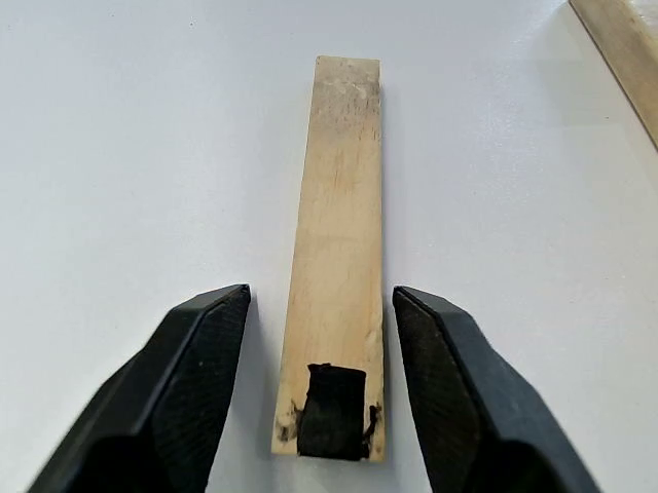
**Question:** How far away from the viewer does the surface at (61,412) sit?
[a] 9.0 cm [b] 16.2 cm
**Answer:** [a] 9.0 cm

**Question:** Is the surface at (170,131) more remote from the camera than the surface at (29,357)?
[a] No [b] Yes
**Answer:** [b] Yes

**Question:** Check whether the distance from the camera to the surface at (29,422) is below 6 cm.
[a] Yes [b] No
**Answer:** [b] No

**Question:** Which object has the greater depth, the surface at (43,427) or the surface at (423,176)?
[a] the surface at (423,176) [b] the surface at (43,427)
**Answer:** [a] the surface at (423,176)

**Question:** What's the length of the vector from the surface at (170,131) to the surface at (61,412)?
[a] 54.3 cm [b] 18.2 cm [c] 10.5 cm [d] 31.4 cm
**Answer:** [c] 10.5 cm

**Question:** Give me the range from the camera to the surface at (200,269).
[a] 5.1 cm [b] 22.9 cm [c] 10.9 cm
**Answer:** [c] 10.9 cm

**Question:** What is the Euclidean distance between the surface at (29,422) and the surface at (200,269)?
[a] 10.1 cm [b] 6.4 cm
**Answer:** [b] 6.4 cm

**Question:** What is the direct line distance between the surface at (29,357) and the surface at (423,176)?
[a] 70.5 cm [b] 153.6 cm [c] 14.8 cm [d] 32.3 cm
**Answer:** [c] 14.8 cm

